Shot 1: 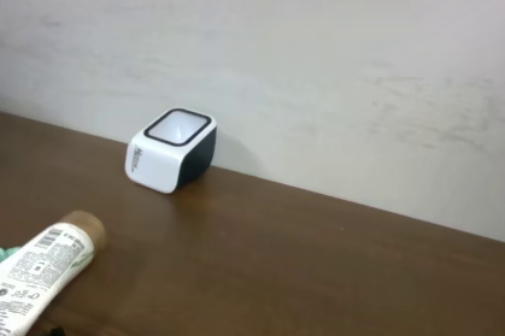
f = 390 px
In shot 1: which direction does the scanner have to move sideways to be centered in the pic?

right

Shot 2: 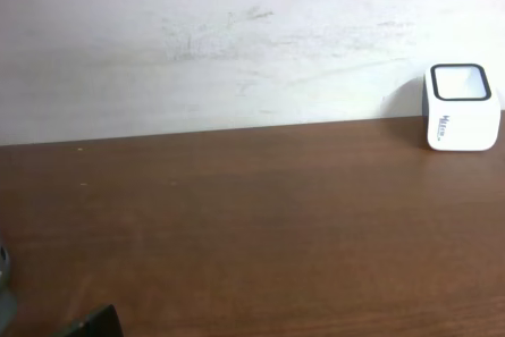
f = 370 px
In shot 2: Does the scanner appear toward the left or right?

right

